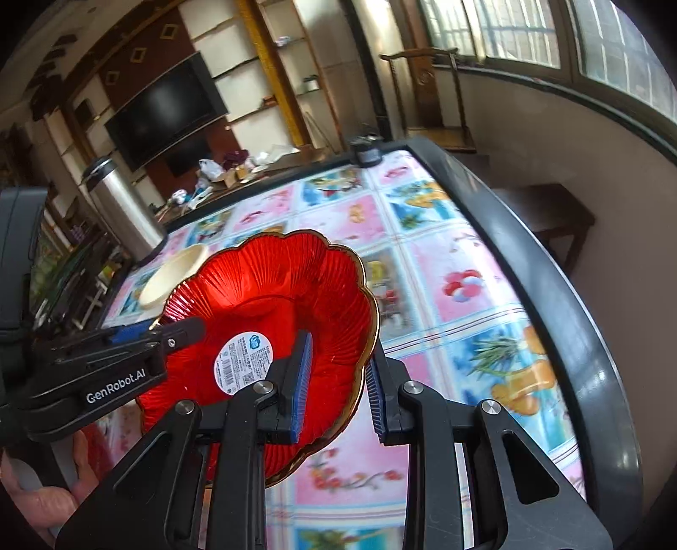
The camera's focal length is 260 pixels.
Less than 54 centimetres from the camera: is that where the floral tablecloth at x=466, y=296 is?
Yes.
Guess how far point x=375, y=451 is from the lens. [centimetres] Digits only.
16.8
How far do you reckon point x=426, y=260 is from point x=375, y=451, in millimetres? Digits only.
201
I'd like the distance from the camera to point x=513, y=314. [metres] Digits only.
0.199
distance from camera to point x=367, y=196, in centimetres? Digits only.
41.1
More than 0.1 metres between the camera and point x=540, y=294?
Yes.
